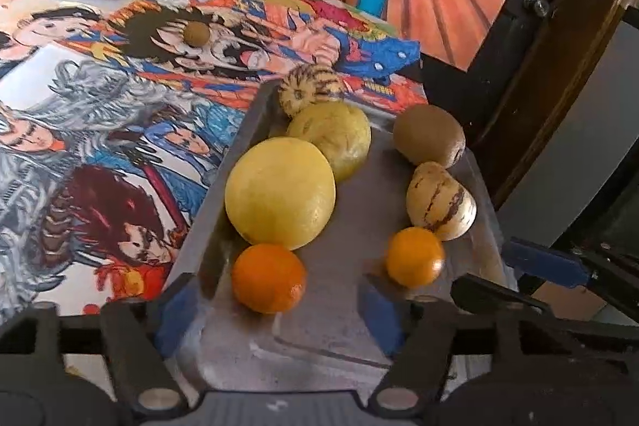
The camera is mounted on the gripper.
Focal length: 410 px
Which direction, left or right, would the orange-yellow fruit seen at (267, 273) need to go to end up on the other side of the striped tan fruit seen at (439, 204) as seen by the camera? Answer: Right.
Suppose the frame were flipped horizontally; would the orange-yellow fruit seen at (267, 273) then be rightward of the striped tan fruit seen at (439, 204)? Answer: Yes.
